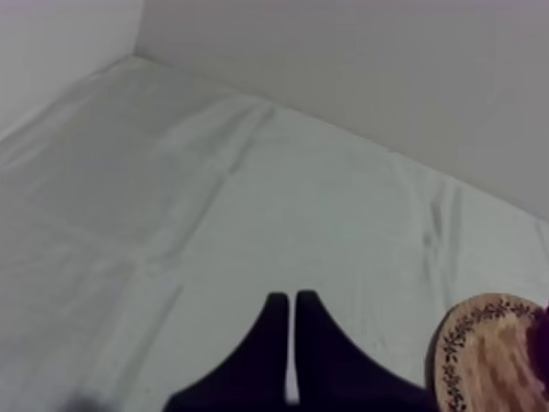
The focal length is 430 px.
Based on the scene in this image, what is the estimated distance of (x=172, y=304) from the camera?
1.072ft

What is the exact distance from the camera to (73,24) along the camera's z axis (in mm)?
494

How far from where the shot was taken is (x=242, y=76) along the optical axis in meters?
0.644

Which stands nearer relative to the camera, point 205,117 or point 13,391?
point 13,391

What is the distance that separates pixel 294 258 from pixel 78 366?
22.0 centimetres

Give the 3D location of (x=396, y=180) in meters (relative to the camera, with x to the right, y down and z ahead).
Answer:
(0.166, -0.035, 0.564)

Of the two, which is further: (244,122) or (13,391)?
(244,122)

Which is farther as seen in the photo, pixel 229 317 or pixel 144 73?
pixel 144 73

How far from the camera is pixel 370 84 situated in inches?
23.49

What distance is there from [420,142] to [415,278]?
0.273 m

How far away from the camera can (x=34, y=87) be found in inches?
18.48

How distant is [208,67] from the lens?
2.141 ft

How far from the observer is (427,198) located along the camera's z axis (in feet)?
1.813

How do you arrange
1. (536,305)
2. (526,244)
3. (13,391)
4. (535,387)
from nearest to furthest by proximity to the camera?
(13,391)
(535,387)
(536,305)
(526,244)

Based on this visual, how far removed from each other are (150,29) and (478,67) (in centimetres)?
52.4

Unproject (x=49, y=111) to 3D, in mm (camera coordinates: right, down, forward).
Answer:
(-297, -125, 493)

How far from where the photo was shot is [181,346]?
0.981ft

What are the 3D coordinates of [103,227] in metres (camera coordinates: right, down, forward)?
(-0.160, 0.020, 0.374)

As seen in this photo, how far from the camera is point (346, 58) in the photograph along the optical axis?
58.8 centimetres

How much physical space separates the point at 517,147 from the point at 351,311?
0.412 meters

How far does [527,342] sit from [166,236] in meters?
0.386

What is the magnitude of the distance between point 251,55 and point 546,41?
1.465 feet

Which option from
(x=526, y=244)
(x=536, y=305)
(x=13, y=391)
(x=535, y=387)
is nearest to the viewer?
(x=13, y=391)
